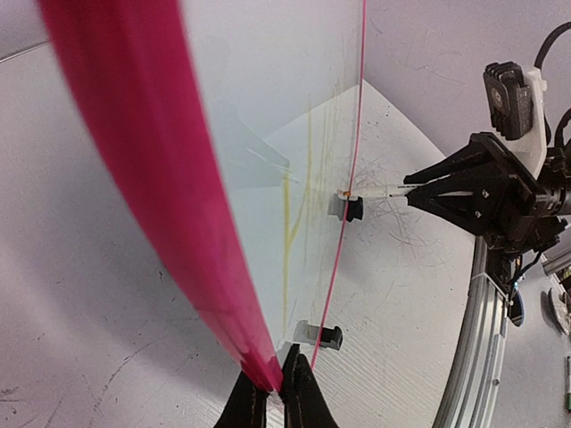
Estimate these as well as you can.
How far is the spot at (83, 183) from me, looking through this camera?
The depth is 244 mm.

The spot at (461, 189): more than 90 mm from the lens or not? Answer yes or no.
Yes

I'd like the distance from the camera to the spot at (138, 321).
About 209 mm.

What depth would a depth sensor at the camera report for the spot at (384, 114)?
Somewhere near 570 mm.

Could you estimate how far the spot at (421, 152) is from the camera?
I'd say 557 mm.

